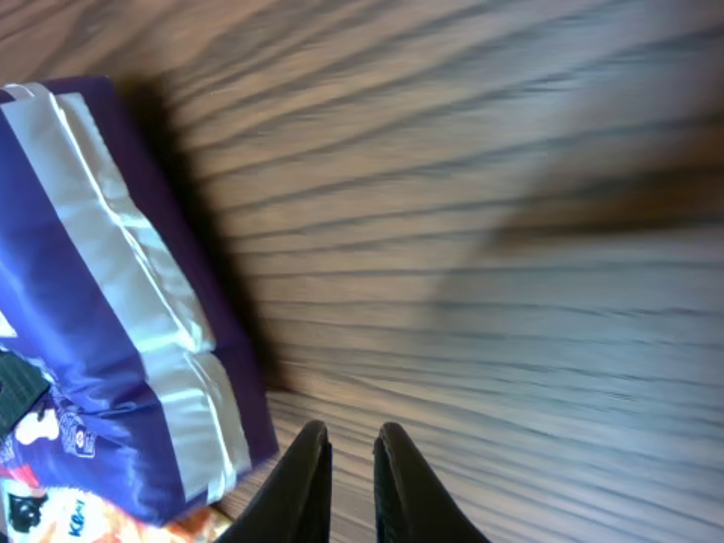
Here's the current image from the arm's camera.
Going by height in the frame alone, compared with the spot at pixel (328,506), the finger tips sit higher.
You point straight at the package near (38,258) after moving 0.08 m to the left and 0.02 m up.
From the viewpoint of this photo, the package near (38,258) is 0.12 m away.
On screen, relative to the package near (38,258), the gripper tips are lower.
